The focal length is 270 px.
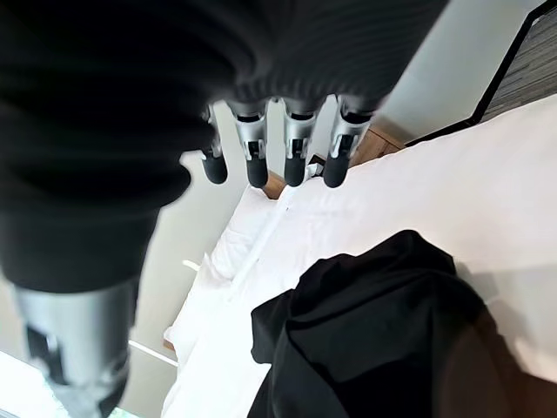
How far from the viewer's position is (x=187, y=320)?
1640mm

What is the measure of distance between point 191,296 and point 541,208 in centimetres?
165.9

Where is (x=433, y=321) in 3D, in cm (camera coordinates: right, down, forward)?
(8.9, 5.3, 14.6)

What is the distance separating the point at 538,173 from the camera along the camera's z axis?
0.193 m

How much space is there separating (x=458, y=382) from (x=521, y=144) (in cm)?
20.2

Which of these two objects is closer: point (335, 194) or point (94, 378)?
point (94, 378)

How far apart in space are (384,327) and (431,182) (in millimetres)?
221

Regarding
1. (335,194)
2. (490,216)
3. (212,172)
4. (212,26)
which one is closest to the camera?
(212,26)

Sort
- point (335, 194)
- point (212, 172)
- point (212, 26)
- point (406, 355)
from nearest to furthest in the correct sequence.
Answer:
point (212, 26) < point (406, 355) < point (212, 172) < point (335, 194)

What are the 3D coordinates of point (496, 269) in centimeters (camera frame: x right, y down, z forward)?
(15.4, 3.2, 18.4)

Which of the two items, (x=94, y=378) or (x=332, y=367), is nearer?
(x=94, y=378)

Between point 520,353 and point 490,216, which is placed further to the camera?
point 490,216

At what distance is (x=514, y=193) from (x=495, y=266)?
61mm

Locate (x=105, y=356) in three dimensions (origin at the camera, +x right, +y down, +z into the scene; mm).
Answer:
(-36, 31, 63)

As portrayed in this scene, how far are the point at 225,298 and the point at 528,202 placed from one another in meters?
1.375

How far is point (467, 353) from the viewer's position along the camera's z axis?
5.43 inches

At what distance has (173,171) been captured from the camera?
61mm

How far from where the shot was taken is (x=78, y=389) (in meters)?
0.063

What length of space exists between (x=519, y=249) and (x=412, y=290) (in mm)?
85

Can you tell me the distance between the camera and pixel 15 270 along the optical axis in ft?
0.166

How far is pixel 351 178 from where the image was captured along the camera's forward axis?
58.0 centimetres

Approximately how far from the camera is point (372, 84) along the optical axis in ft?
0.266

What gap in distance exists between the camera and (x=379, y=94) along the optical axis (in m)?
0.088
